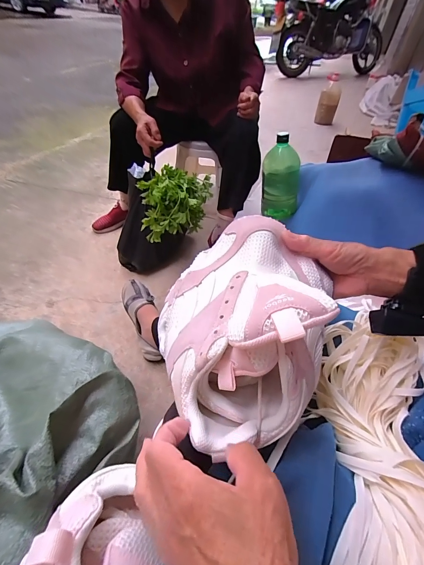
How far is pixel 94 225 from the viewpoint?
3.983 feet

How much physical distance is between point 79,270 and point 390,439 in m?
1.047

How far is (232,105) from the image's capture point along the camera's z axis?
3.396 feet

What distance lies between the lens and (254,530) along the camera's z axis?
0.506ft

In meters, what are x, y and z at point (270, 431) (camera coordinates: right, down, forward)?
(0.050, 0.129, 0.241)

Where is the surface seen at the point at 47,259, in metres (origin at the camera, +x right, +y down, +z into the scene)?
(-0.648, -0.089, 1.102)

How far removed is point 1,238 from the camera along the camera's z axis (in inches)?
47.49

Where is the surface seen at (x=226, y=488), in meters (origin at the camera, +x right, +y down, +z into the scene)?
(0.009, 0.129, 0.174)

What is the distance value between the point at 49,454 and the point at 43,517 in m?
0.074

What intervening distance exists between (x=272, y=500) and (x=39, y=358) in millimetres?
576

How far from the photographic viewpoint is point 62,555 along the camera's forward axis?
0.167 m

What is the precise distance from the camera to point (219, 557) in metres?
0.150

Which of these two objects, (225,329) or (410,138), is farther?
(410,138)

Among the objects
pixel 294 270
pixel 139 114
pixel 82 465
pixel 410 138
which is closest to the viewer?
pixel 294 270

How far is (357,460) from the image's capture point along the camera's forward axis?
0.281m

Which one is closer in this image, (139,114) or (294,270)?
(294,270)

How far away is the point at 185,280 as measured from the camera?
1.006ft

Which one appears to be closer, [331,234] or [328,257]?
[328,257]

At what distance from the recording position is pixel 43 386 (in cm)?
55.0

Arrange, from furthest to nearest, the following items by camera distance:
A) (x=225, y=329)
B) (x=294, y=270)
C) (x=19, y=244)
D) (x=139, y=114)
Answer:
(x=19, y=244) > (x=139, y=114) > (x=294, y=270) > (x=225, y=329)

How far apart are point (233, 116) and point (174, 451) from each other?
1.166 m

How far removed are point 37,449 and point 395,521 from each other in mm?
449

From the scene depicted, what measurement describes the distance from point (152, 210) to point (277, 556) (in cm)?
79.3
